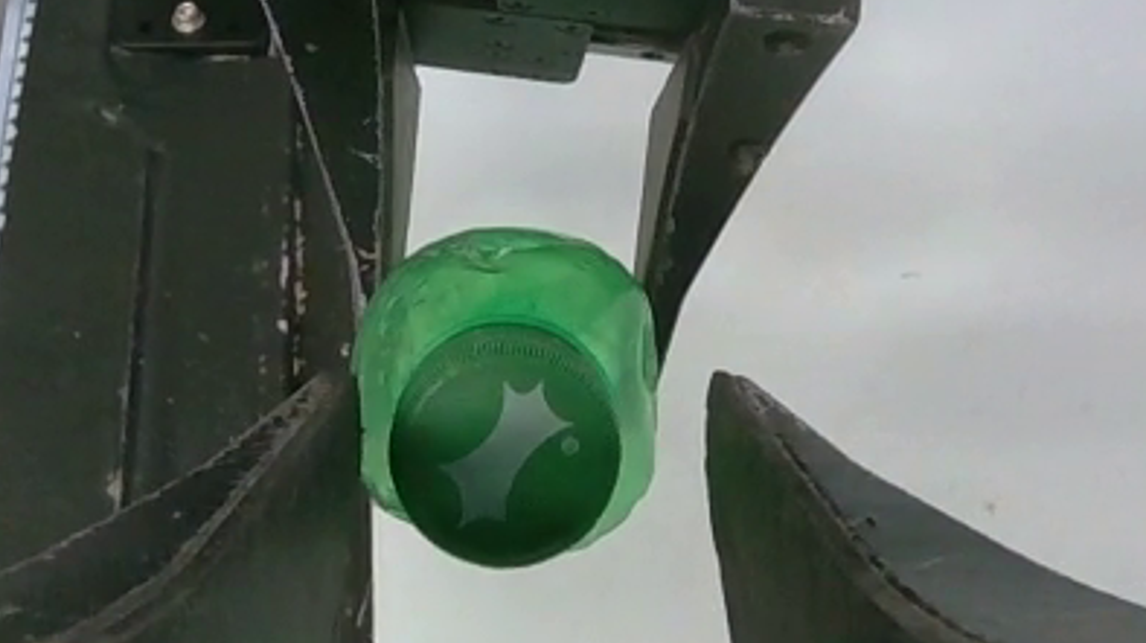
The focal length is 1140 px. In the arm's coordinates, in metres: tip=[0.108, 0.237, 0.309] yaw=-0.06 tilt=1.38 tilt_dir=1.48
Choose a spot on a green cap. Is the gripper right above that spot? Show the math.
Green cap: at (519, 452)
Going straight down, the gripper lands at: (530, 396)
Error right in the picture ≈ -0.002 m
Error up in the picture ≈ -0.008 m
Picture right, in the arm's axes = (cos(yaw), sin(yaw)) = (cos(-0.06), sin(-0.06)) = (0.998, -0.060)
Picture up, in the arm's axes = (-sin(yaw), cos(yaw)) = (0.060, 0.998)
Move = error right · picture right + error up · picture up = -0.002 · (0.998, -0.060) + (-0.008) · (0.060, 0.998) = (-0.002, -0.008) m
Target = tip + move = (0.108, 0.237) + (-0.002, -0.008) = (0.106, 0.229) m
Distance to move = √((-0.002)² + (-0.008)²) = 0.008 m
Lined up (within 0.02 m)? 0.008 < 0.02, so yes
